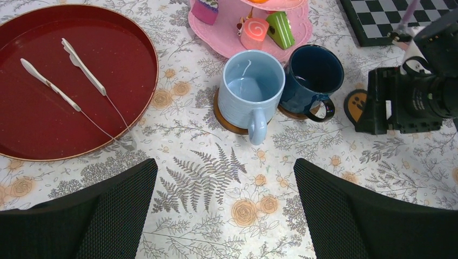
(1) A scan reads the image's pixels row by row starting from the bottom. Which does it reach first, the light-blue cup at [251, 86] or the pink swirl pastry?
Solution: The light-blue cup.
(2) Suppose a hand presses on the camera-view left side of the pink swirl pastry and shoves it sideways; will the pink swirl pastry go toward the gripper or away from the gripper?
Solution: Away from the gripper.
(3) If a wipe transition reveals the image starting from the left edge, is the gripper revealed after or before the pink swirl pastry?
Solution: Before.
